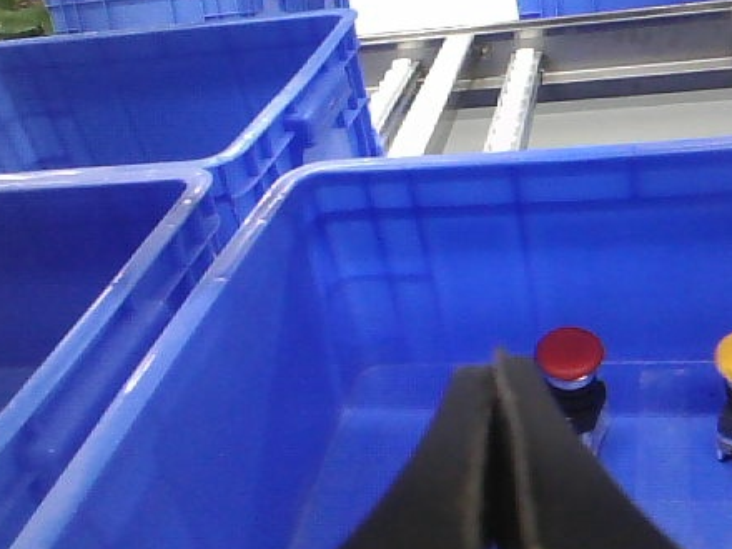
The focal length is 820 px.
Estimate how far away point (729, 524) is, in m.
0.438
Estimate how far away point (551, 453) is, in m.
0.087
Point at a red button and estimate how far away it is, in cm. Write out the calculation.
Position in the image: (571, 351)
Opposite edges: (536, 353), (604, 353)
Apparent span = 604 - 536 = 68 px
Physical span ≈ 3.8 cm
Depth = focal length × physical span / apparent span = 820 × 3.8 / 68 = 45.8 cm
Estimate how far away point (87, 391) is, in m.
0.380
